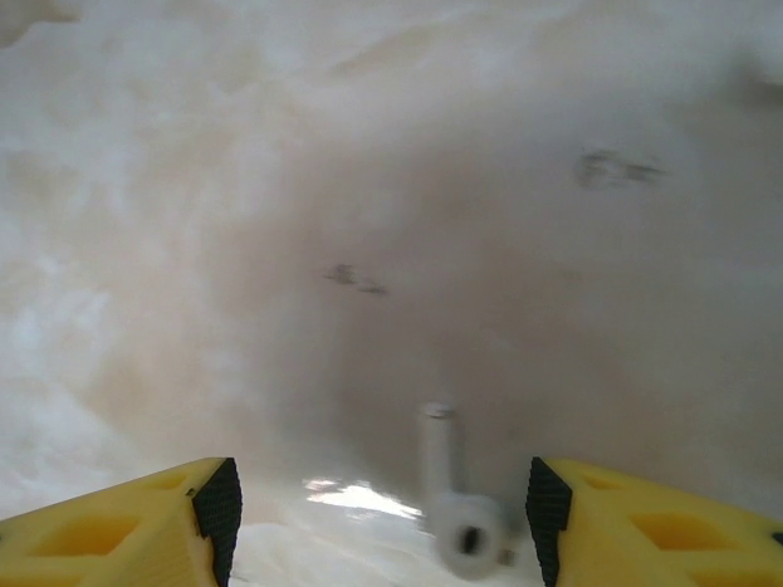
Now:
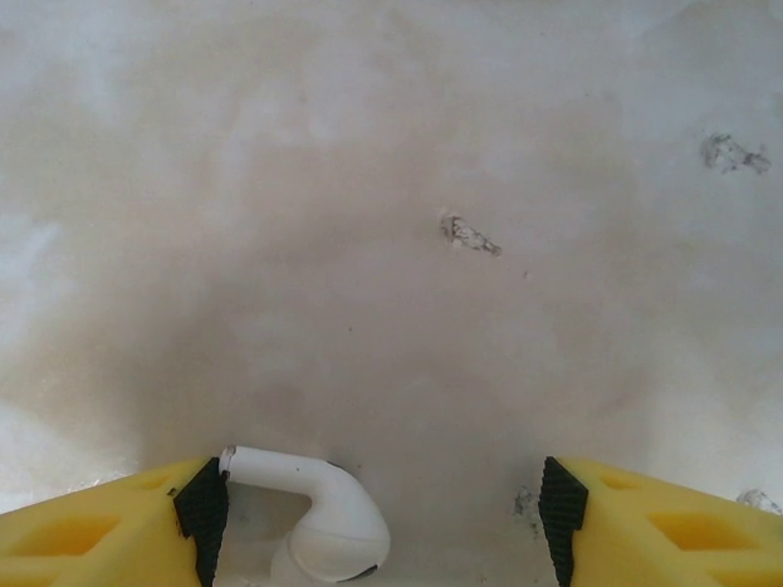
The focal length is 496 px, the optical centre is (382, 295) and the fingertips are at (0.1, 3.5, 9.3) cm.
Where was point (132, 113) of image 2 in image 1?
[136, 213]
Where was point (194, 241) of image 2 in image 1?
[176, 298]
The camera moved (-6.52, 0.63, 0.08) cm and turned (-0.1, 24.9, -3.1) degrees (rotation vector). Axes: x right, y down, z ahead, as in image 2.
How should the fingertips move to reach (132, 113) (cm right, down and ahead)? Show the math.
In image 1: (136, 213)
Lens distortion: small
With the camera's turn undone = (136, 213) rotated by (0.1, -24.9, 3.1) degrees = (-228, 150)
Disparity in x = -228 - 132 = -360 px
Pixels from centre = -228 - 382 = -610 px
Depth = (focal length * move right - pixels from centre * move ahead) / disparity = (496 * (-6.52) - (-610) * 0.08) / (-360) = (-3233.92 - (-48.8)) / (-360) = -3185.12 / (-360) = 8.8 cm
Right of the camera = (x - centre x) * depth / focal length = (132 - 382) * 8.8 / 496 = -4.4 cm
Down from the camera = (y - centre y) * depth / focal length = (113 - 295) * 8.8 / 496 = -3.2 cm
Offset = (right, down, depth) - fingertips = (-4.4, -3.2, 8.8) - (0.1, 3.5, 9.3) = (-4.5, -6.7, -0.5) cm
Would the fingertips close on that exact spot? no
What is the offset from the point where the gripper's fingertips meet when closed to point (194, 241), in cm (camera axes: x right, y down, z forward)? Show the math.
In image 1: (176, 298)
Lens distortion: small
With the camera's turn undone = (176, 298) rotated by (0.1, -24.9, 3.1) degrees = (-158, 275)
Disparity in x = -158 - 194 = -352 px
Pixels from centre = -158 - 382 = -540 px
Depth = (focal length * move right - pixels from centre * move ahead) / disparity = (496 * (-6.52) - (-540) * 0.08) / (-352) = (-3233.92 - (-43.2)) / (-352) = -3190.72 / (-352) = 9.1 cm
Right of the camera = (x - centre x) * depth / focal length = (194 - 382) * 9.1 / 496 = -3.4 cm
Down from the camera = (y - centre y) * depth / focal length = (241 - 295) * 9.1 / 496 = -1.0 cm
Offset = (right, down, depth) - fingertips = (-3.4, -1.0, 9.1) - (0.1, 3.5, 9.3) = (-3.5, -4.5, -0.2) cm
Would the fingertips close on that exact spot? no
